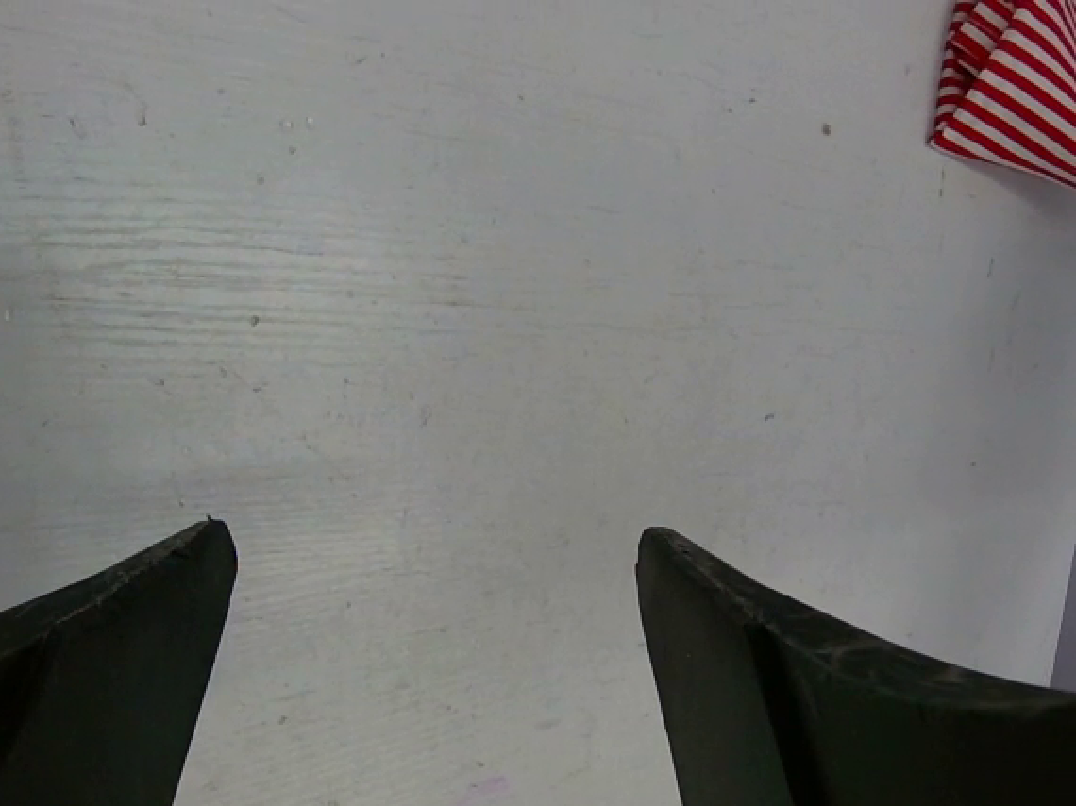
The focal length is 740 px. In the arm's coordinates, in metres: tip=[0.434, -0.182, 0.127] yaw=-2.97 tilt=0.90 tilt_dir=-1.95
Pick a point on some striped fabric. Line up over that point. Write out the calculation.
Striped fabric: pixel (1007, 95)
Where the gripper would land: (259, 469)
Offset right in the image ~ 0.399 m
Offset up in the image ~ 0.171 m
Image right, in the arm's axes = (cos(yaw), sin(yaw)) = (cos(-2.97), sin(-2.97)) = (-0.985, -0.171)
Image up, in the arm's axes = (-sin(yaw), cos(yaw)) = (0.171, -0.985)
Move = offset right * image right + offset up * image up = 0.399 * (-0.985, -0.171) + 0.171 * (0.171, -0.985) = (-0.364, -0.237) m
Target = tip + move = (0.434, -0.182) + (-0.364, -0.237) = (0.070, -0.419) m
Distance to move = sqrt((-0.364)**2 + (-0.237)**2) = 0.434 m
Lined up before moving (within 0.02 m)? 0.434 >= 0.02, so no
